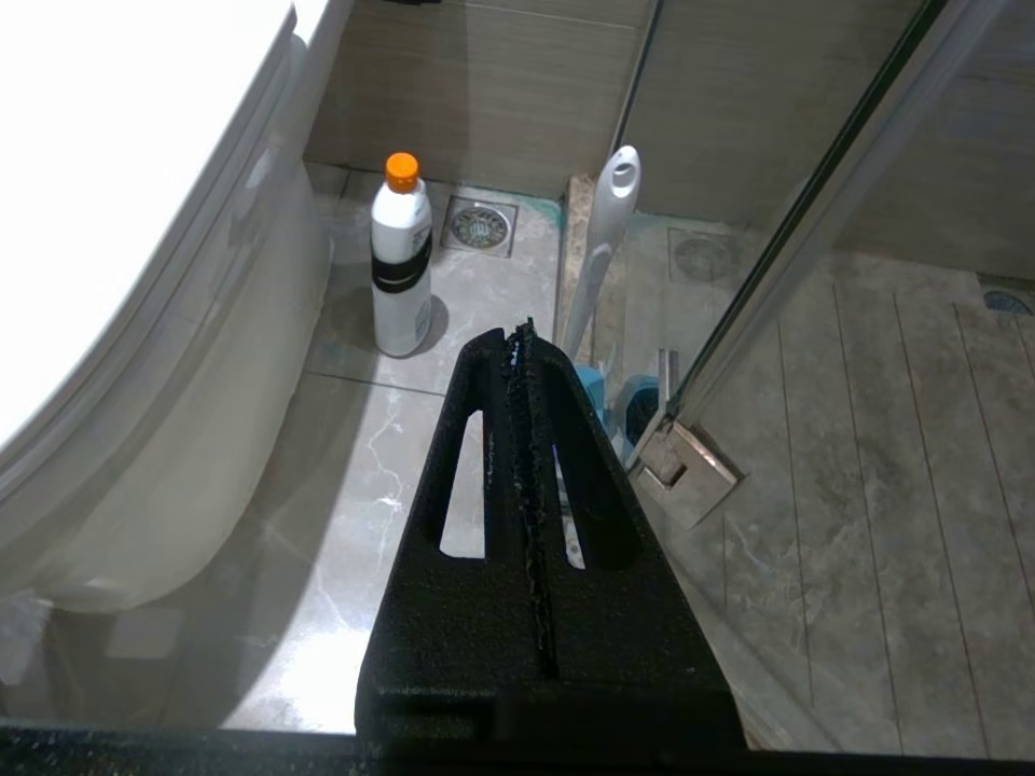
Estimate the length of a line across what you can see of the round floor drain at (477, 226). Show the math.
Real size ~ 7.9 cm
Opposite edges: (452, 220), (508, 234)
Size in the image = sqrt((508 - 452)**2 + (234 - 220)**2) = 58 px
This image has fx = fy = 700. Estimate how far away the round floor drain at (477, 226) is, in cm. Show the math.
Depth = focal length * real size / size in the image = 700 * 7.9 / 58 = 95.3 cm
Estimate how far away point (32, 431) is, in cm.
32.0
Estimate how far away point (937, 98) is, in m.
0.244
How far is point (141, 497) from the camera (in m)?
0.557
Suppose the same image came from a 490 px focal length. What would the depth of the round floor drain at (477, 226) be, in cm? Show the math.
Depth = focal length * real size / size in the image = 490 * 7.9 / 58 = 66.7 cm
